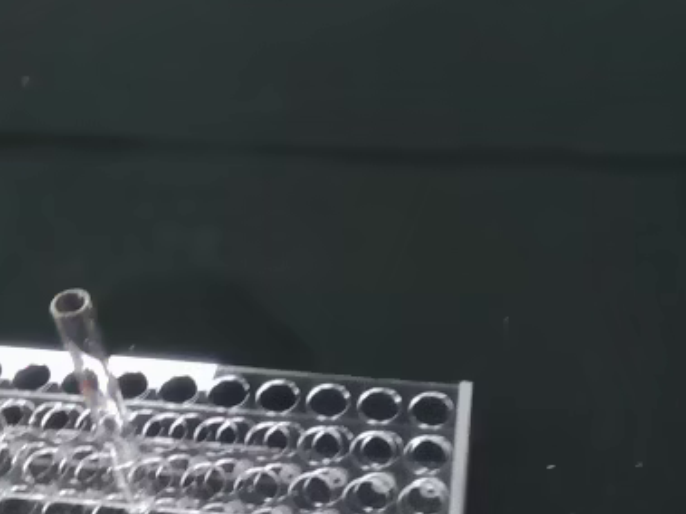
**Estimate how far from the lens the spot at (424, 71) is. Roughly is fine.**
0.80 metres.

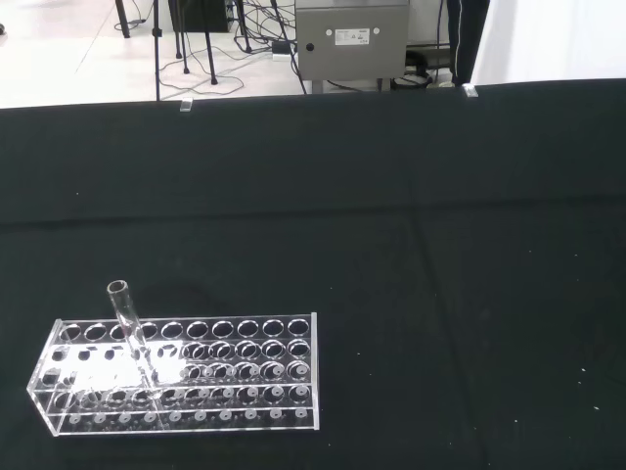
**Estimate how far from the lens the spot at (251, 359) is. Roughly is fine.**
0.56 metres.

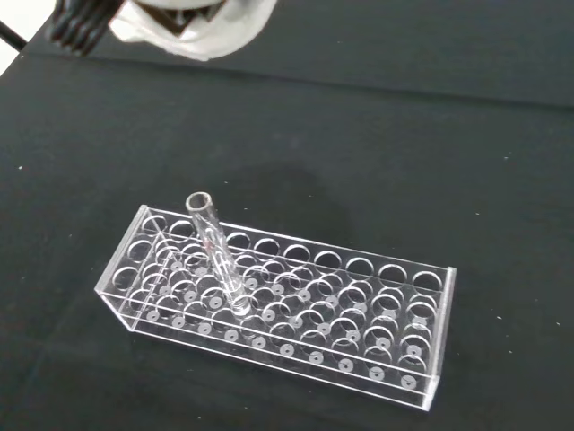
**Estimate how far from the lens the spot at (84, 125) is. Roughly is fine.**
0.62 metres.

